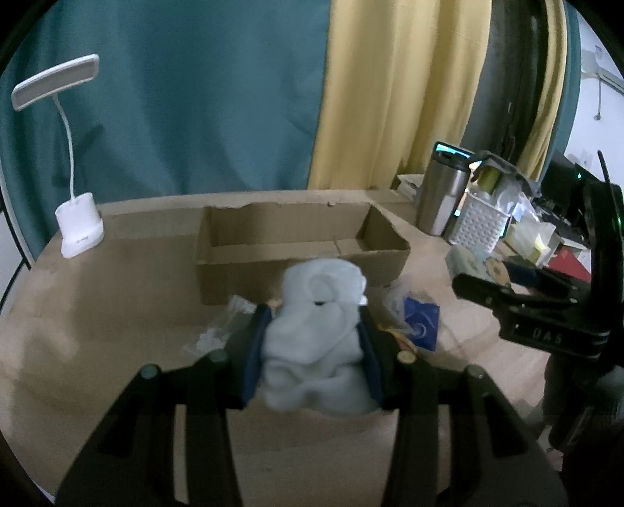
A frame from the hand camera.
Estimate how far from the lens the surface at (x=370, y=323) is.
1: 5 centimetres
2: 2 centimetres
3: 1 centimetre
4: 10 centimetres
4: 10 centimetres
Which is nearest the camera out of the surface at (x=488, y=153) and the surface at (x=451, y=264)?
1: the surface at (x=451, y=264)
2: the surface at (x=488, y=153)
1: the surface at (x=451, y=264)
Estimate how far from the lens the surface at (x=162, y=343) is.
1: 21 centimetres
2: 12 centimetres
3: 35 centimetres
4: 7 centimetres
1: 21 centimetres
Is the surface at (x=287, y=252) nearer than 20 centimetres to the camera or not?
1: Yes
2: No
2: No
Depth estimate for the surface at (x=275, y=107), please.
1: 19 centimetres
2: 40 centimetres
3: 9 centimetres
2: 40 centimetres
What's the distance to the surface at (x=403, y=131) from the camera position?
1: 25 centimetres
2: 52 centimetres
2: 52 centimetres
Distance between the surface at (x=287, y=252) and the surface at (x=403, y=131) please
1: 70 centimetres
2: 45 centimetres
2: 45 centimetres
